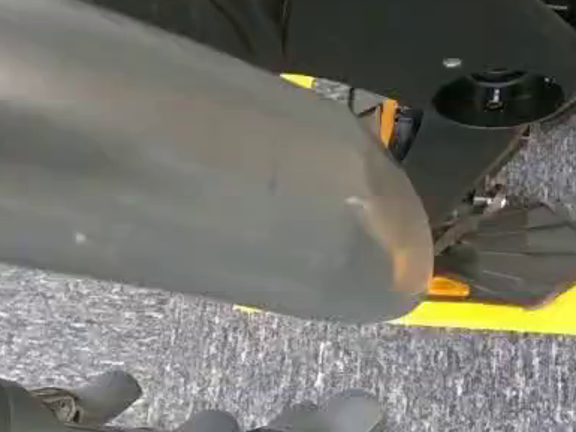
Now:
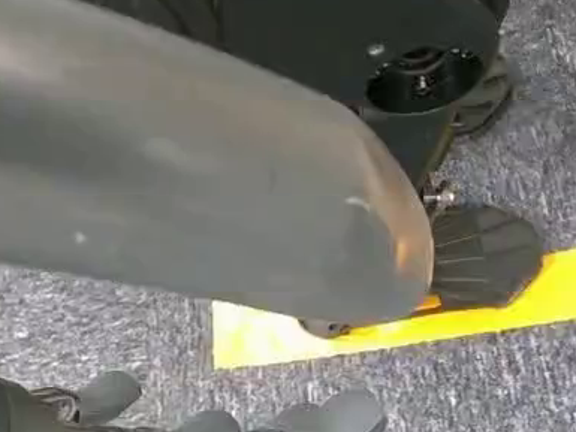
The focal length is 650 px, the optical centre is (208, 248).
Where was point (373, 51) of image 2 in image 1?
[449, 64]
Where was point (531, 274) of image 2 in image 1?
[569, 282]
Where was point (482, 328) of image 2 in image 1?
[506, 325]
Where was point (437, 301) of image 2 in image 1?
[466, 290]
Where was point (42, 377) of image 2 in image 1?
[66, 281]
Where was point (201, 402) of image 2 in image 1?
[213, 339]
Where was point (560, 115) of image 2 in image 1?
out of view
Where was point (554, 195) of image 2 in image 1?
out of view
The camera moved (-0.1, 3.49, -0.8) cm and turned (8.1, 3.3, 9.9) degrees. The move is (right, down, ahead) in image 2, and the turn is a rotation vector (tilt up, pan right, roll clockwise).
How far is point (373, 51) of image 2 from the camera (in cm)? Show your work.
In image 1: (449, 64)
Lens distortion: small
Corrected for the turn = (449, 64) rotated by (-8.1, -3.3, -9.9) degrees = (375, 129)
Parallax in y = 129 - 51 = 78 px
Pixels from centre = 129 - 248 = -119 px
Depth = (focal length * move down - pixels from centre * move ahead) / parallax = (650 * 3.49 - (-119) * (-0.8)) / 78 = (2268.5 - 95.2) / 78 = 2173.3 / 78 = 27.9 cm
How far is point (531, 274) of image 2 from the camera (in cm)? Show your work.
In image 1: (569, 282)
Lens distortion: small
Corrected for the turn = (569, 282) rotated by (-8.1, -3.3, -9.9) degrees = (533, 314)
Parallax in y = 314 - 274 = 40 px
Pixels from centre = 314 - 248 = 66 px
Depth = (focal length * move down - pixels from centre * move ahead) / parallax = (650 * 3.49 - 66 * (-0.8)) / 40 = (2268.5 - (-52.8)) / 40 = 2321.3 / 40 = 58.0 cm
